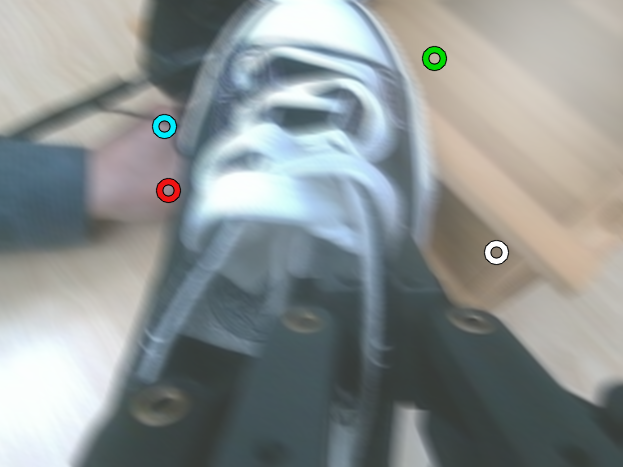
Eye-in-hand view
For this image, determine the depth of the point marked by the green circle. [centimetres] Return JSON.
{"value_cm": 23.2}
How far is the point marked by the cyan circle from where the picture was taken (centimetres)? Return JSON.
{"value_cm": 30.5}
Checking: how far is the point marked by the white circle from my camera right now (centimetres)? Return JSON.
{"value_cm": 38.9}
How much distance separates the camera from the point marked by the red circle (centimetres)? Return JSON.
{"value_cm": 31.1}
